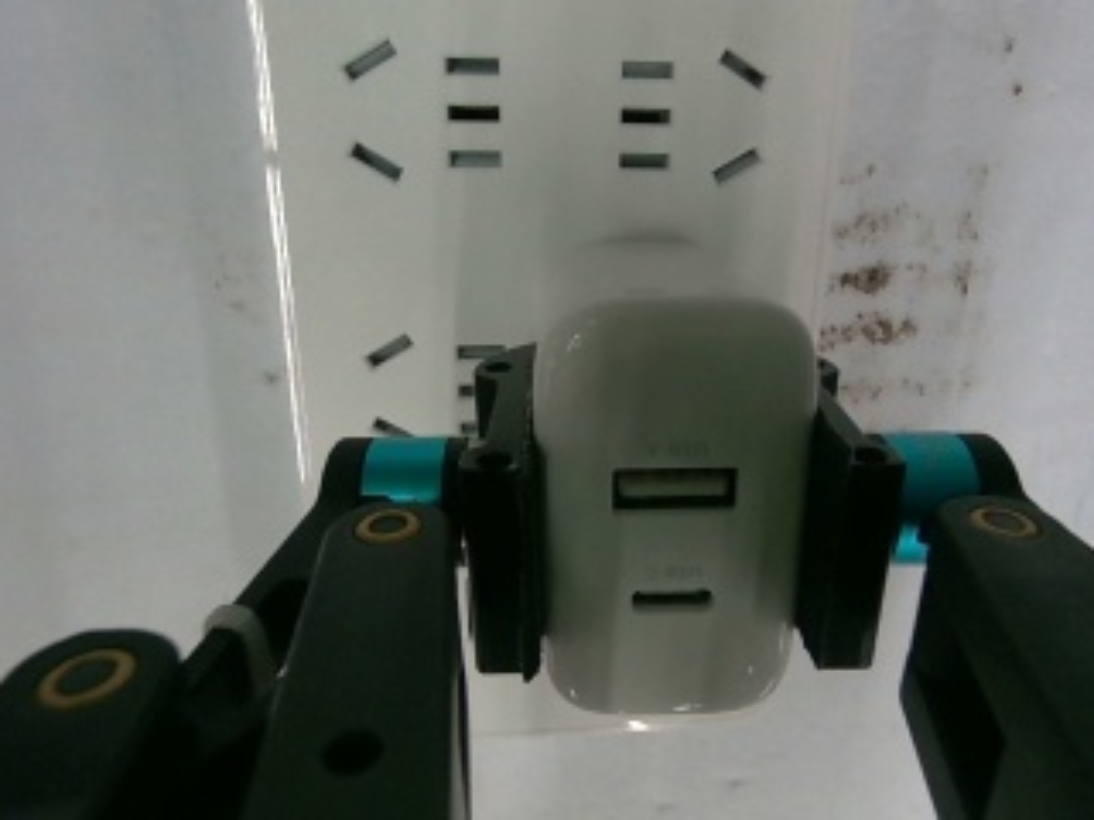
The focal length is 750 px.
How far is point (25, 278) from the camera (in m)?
0.137
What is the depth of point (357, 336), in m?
0.118
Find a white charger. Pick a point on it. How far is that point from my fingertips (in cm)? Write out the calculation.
Where the fingertips would meet: at (635, 452), depth ~ 11.2 cm
White charger: at (671, 514), depth ~ 8.8 cm
Forward = object depth - fingertip depth = 8.8 - 11.2 = -2.4 cm
Right of the fingertips ~ 0.2 cm
Down from the fingertips ~ 0.6 cm
Straight-line distance = sqrt(forward**2 + right**2 + down**2) = sqrt((-2.4)**2 + 0.2**2 + 0.6**2) = 2.5 cm
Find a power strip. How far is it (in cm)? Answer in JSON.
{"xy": [555, 189], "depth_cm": 11.3}
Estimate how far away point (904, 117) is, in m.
0.143
